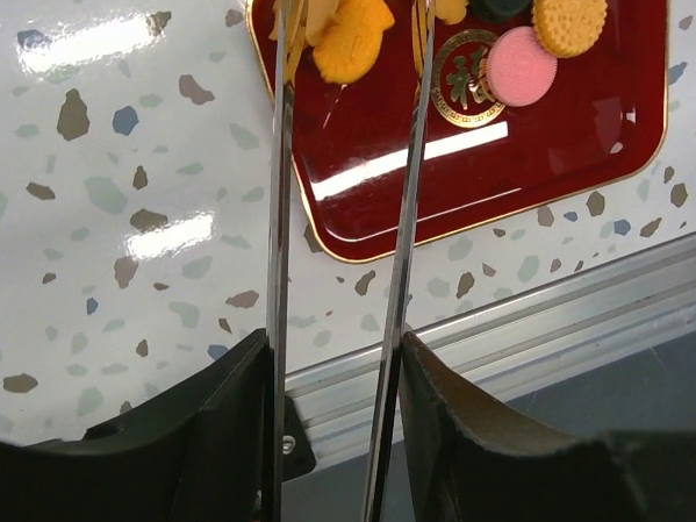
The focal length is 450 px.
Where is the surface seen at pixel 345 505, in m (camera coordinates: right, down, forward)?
(-0.002, 0.201, 0.369)

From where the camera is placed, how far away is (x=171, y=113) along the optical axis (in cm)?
25.0

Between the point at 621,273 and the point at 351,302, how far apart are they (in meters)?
0.212

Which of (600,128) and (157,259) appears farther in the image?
(600,128)

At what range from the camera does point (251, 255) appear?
0.939ft

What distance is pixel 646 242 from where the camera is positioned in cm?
33.9

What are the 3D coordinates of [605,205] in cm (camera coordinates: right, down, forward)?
(18.7, -4.0, 32.1)

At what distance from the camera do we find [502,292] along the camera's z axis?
33.0 cm

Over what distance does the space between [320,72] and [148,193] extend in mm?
120

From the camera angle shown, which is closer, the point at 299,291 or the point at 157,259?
the point at 157,259

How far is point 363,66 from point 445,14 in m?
0.053

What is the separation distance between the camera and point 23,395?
29.0cm

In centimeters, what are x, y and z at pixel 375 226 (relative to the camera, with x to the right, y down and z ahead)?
(1.8, -2.2, 29.3)

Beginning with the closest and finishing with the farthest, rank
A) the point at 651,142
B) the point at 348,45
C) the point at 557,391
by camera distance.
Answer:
the point at 348,45
the point at 651,142
the point at 557,391

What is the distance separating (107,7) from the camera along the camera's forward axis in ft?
0.750

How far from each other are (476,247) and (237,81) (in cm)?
18.6

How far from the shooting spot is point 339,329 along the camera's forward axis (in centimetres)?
31.6

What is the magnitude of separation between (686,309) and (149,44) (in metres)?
0.435

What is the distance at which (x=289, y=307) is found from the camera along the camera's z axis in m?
0.303

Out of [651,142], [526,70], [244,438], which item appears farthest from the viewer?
[651,142]

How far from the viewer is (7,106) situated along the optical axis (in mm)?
235

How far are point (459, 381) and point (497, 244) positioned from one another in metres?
0.235
